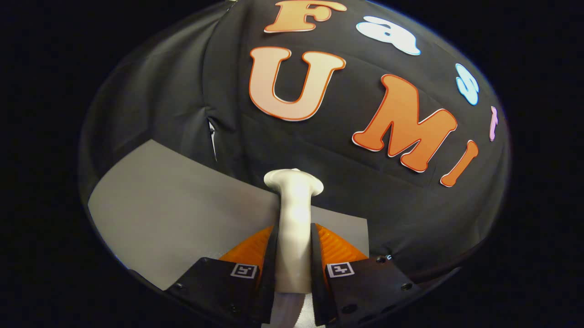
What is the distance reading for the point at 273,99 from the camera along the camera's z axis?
0.41 m

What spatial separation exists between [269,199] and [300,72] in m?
0.39

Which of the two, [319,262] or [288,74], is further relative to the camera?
[288,74]

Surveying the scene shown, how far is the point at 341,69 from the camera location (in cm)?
30.3

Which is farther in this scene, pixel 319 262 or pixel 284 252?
pixel 284 252

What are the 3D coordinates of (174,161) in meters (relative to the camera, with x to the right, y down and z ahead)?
(-0.209, -0.016, 0.195)

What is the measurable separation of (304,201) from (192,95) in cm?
62.6

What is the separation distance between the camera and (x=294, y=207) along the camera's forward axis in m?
0.14

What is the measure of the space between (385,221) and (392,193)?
15.3 cm

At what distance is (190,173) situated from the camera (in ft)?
0.62

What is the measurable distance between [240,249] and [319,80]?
445 mm

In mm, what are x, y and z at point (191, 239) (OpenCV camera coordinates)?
(-111, 86, 114)

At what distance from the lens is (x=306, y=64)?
0.31m

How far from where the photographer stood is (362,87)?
325 millimetres

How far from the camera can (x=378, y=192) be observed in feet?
1.64

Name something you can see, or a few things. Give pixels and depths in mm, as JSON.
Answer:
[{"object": "white steamer", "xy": [294, 214], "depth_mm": 135}, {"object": "grey sheet", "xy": [173, 214], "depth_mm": 127}]

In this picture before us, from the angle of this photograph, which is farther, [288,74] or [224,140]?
[224,140]

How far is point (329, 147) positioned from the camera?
0.50 m
